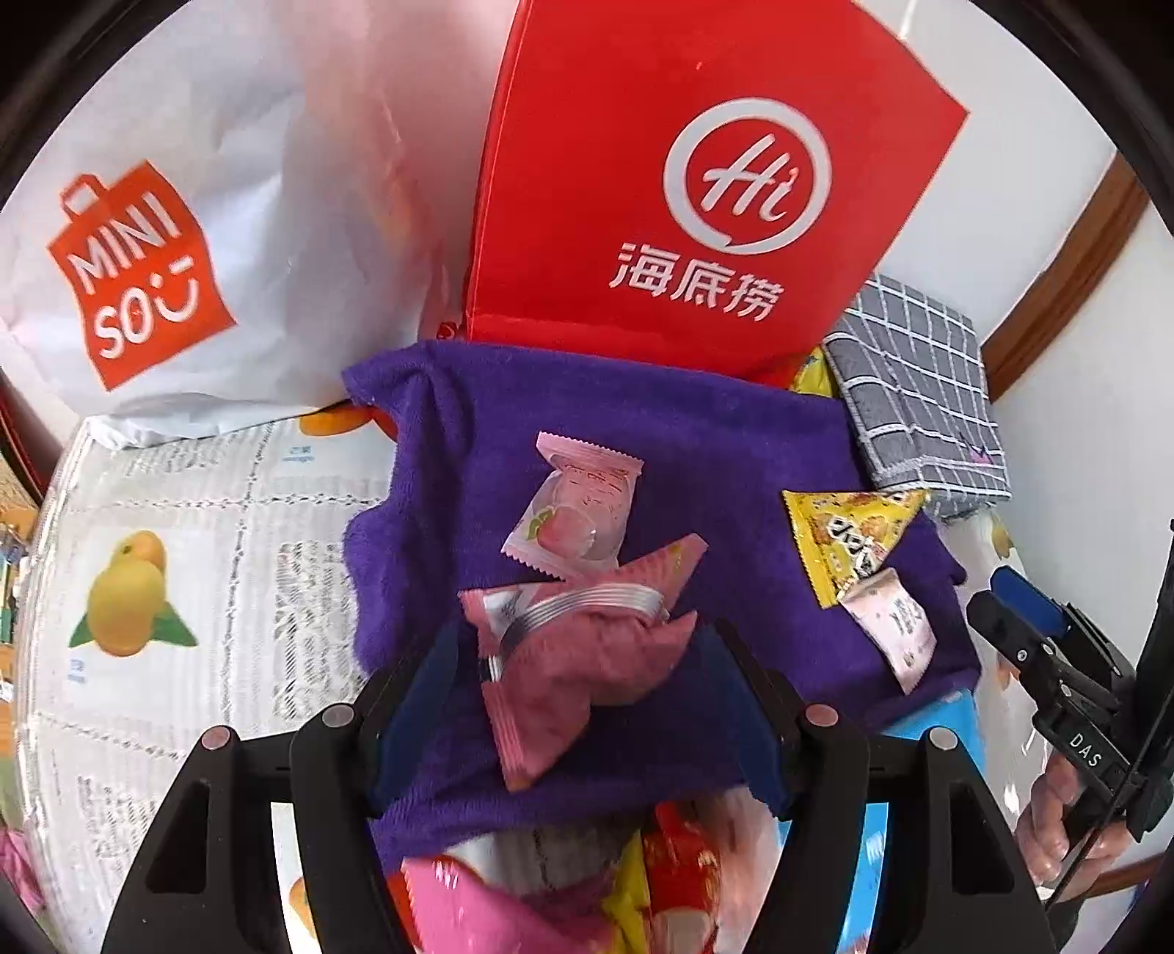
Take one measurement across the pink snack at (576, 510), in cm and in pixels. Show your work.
Actual size: about 4.4 cm
Endpoints: (534, 497), (625, 527)
Size in the image = sqrt((625 - 534)^2 + (527 - 497)^2) = 96 px
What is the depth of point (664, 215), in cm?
16.7
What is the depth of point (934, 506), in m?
0.284
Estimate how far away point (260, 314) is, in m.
0.133
